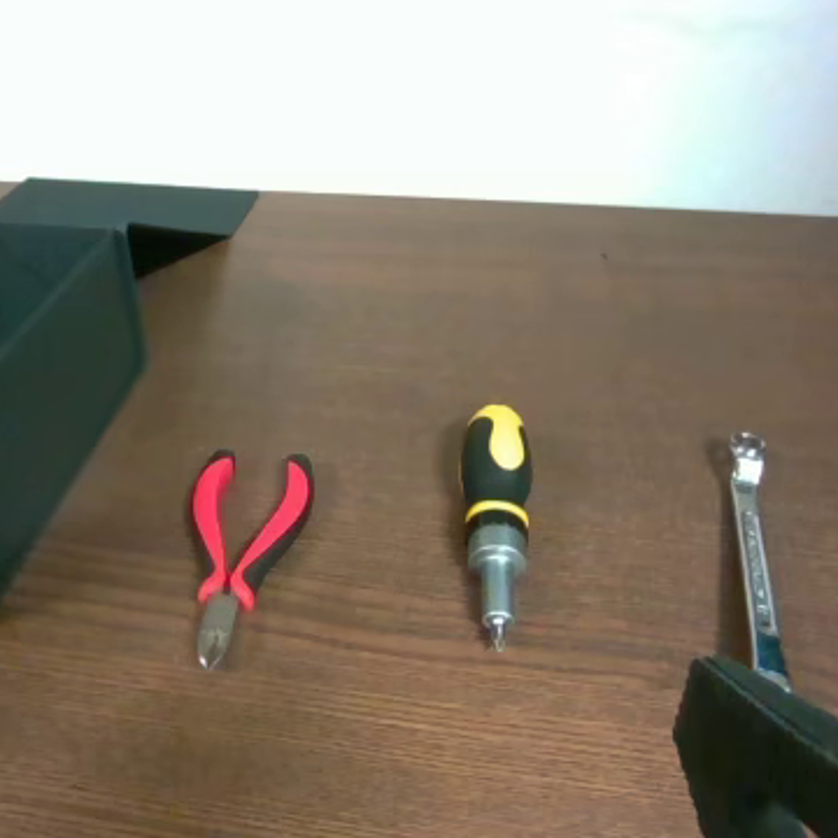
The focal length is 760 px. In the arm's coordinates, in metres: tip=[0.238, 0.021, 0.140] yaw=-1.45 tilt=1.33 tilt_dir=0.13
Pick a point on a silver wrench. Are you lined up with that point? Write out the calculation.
Silver wrench: pixel (746, 445)
Spot straight below the gripper: below the picture
Gap right in the picture ≈ 0.197 m
Gap up in the picture ≈ 0.216 m
Picture right, in the arm's axes = (cos(yaw), sin(yaw)) = (cos(-1.45), sin(-1.45)) = (0.121, -0.993)
Picture up, in the arm's axes = (-sin(yaw), cos(yaw)) = (0.993, 0.121)
Move = gap right × picture right + gap up × picture up = 0.197 × (0.121, -0.993) + 0.216 × (0.993, 0.121) = (0.238, -0.169) m
New position = tip + move = (0.238, 0.021) + (0.238, -0.169) = (0.476, -0.148) m
Length of the move = √(0.238² + (-0.169)²) = 0.292 m
Lined up (within 0.02 m)? 0.292 ≥ 0.02, so no
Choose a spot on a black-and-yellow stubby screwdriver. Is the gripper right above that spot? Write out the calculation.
Black-and-yellow stubby screwdriver: pixel (496, 452)
Spot straight below the gripper: below the picture
Gap right in the picture ≈ 0.073 m
Gap up in the picture ≈ 0.188 m
Picture right, in the arm's axes = (cos(yaw), sin(yaw)) = (cos(-1.45), sin(-1.45)) = (0.121, -0.993)
Picture up, in the arm's axes = (-sin(yaw), cos(yaw)) = (0.993, 0.121)
Move = gap right × picture right + gap up × picture up = 0.073 × (0.121, -0.993) + 0.188 × (0.993, 0.121) = (0.196, -0.050) m
New position = tip + move = (0.238, 0.021) + (0.196, -0.050) = (0.434, -0.029) m
Length of the move = √(0.196² + (-0.050)²) = 0.202 m
Lined up (within 0.02 m)? 0.202 ≥ 0.02, so no
